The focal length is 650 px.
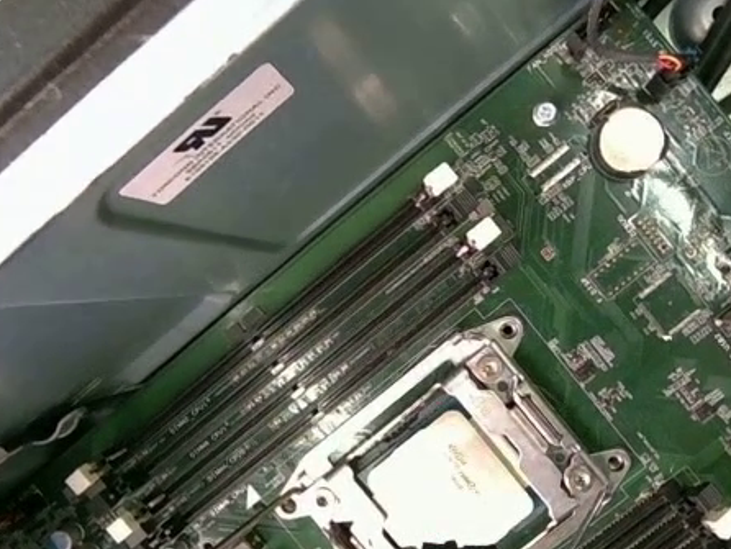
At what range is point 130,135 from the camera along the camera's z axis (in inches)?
2.65

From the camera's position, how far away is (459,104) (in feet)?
0.668

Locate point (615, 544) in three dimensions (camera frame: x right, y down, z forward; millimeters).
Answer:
(81, 87, 198)

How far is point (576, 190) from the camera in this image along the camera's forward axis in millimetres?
204

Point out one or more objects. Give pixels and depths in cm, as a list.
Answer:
- cpu cover [541,428]: 19.9 cm
- thin metal locking lever [218,548]: 21.2 cm

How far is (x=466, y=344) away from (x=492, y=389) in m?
0.016

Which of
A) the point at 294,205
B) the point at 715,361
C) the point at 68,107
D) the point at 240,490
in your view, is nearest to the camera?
the point at 68,107

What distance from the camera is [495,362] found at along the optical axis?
0.201 metres

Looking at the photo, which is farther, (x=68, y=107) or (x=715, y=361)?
(x=715, y=361)

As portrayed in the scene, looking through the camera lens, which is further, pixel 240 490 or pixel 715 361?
pixel 240 490

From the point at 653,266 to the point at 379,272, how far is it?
8.8cm

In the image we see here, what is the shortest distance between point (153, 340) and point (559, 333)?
130 millimetres

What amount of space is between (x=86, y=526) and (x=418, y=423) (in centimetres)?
12.2

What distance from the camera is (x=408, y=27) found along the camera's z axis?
12.3 centimetres

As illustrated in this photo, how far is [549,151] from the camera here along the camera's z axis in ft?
0.674

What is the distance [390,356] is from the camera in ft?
0.689

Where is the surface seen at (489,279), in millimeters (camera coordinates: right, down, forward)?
(38, 2, 195)

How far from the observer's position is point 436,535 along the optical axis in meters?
0.202
